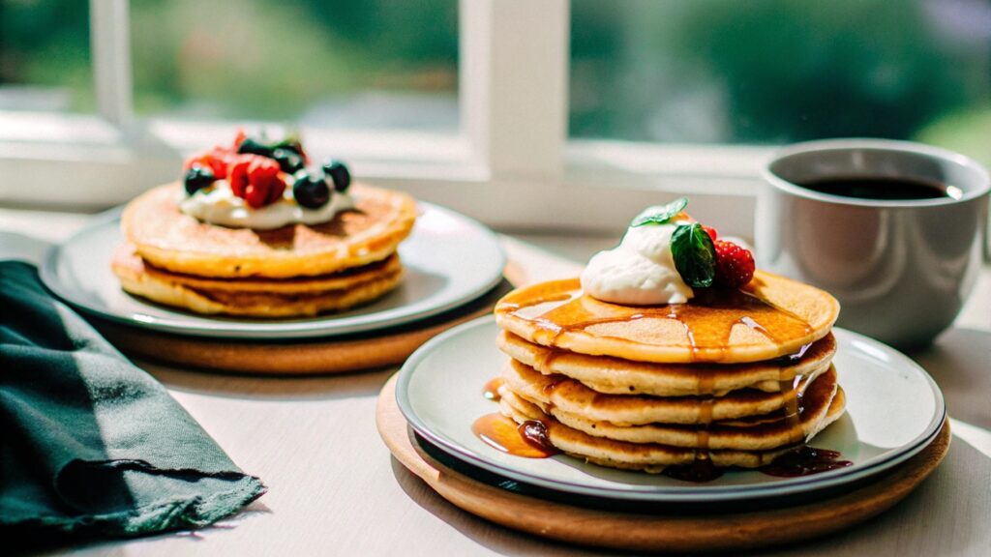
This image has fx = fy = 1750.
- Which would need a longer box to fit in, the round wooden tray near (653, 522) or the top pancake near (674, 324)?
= round wooden tray
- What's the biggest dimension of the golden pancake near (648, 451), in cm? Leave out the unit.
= 12.6
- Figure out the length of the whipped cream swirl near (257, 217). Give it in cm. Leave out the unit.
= 8.8
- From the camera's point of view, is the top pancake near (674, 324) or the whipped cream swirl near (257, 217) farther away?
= whipped cream swirl
